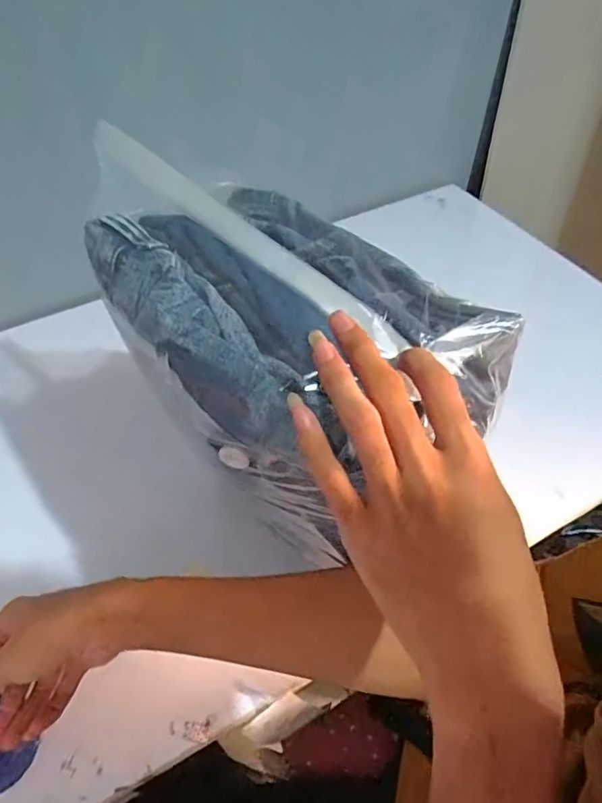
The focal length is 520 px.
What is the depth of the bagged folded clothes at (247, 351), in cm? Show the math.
Endpoints: (84, 225), (487, 432)
Actual size ≈ 28.2 cm
Size in pixels = √((487 - 84)² + (432 - 225)²) = 453 px
Depth = focal length · actual size / size in pixels = 520 · 28.2 / 453 = 32.4 cm
